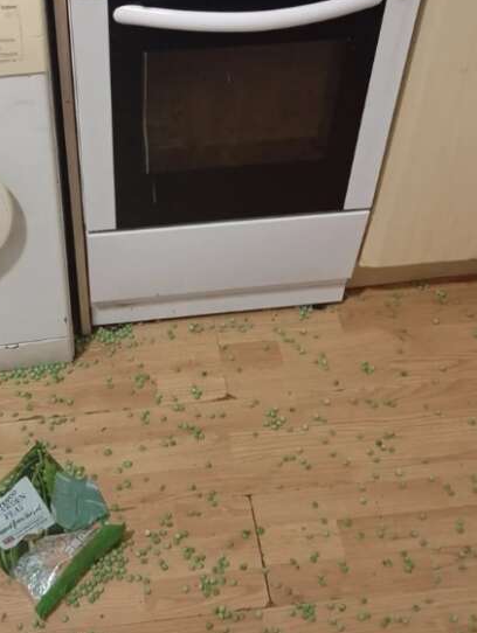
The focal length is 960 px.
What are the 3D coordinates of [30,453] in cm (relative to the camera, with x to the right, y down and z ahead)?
(-37, 24, 169)

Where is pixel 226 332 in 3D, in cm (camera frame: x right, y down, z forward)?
(-3, 3, 206)

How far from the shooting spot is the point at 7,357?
191 cm

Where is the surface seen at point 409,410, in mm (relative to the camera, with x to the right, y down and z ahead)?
(339, 185, 1962)

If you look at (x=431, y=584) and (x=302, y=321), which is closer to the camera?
(x=431, y=584)

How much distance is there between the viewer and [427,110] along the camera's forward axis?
1723 millimetres

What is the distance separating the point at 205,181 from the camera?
5.66 ft

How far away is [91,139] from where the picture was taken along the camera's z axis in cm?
160

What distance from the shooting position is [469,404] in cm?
198

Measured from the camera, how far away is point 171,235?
1.80 meters

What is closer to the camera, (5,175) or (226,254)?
(5,175)

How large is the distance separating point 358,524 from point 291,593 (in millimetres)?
187

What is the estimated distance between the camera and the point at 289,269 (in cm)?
195

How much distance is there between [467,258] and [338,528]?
2.12ft

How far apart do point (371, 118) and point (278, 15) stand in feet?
1.03

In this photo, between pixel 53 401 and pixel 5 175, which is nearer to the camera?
pixel 5 175

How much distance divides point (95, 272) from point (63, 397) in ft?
0.87

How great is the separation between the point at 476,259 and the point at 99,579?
1.03 metres

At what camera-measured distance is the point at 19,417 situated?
1880 millimetres

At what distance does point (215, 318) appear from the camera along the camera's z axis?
2.08 metres

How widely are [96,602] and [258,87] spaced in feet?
3.01
